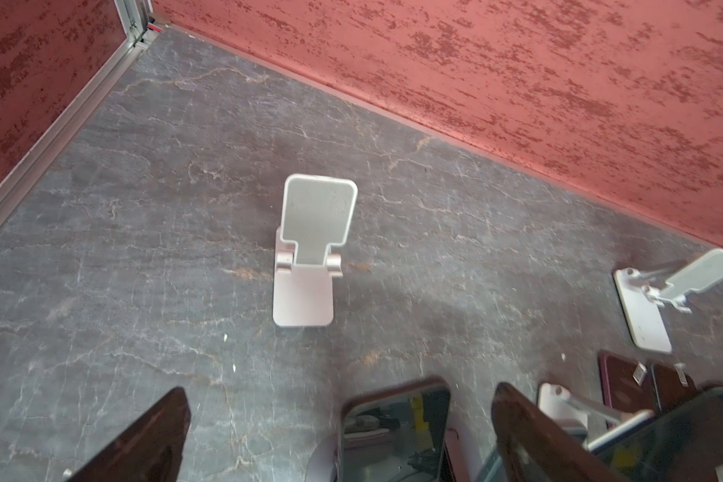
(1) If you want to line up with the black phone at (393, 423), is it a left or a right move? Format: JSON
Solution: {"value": "right"}
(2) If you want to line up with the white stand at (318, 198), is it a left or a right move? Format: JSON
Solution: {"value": "left"}
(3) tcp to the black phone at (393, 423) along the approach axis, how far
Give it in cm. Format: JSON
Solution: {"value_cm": 5}
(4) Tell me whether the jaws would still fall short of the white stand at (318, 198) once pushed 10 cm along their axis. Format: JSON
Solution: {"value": true}
